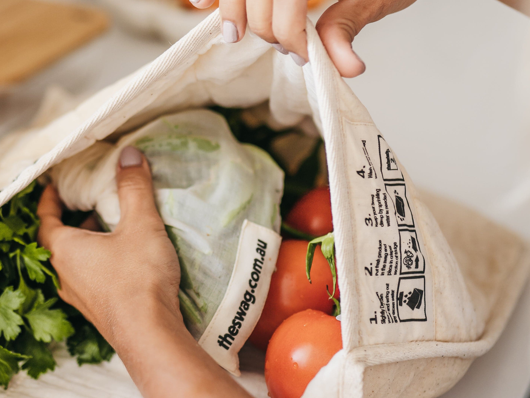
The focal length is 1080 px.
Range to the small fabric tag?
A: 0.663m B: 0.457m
A
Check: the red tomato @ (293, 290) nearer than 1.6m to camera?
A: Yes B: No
A
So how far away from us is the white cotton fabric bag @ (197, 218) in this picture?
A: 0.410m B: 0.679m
B
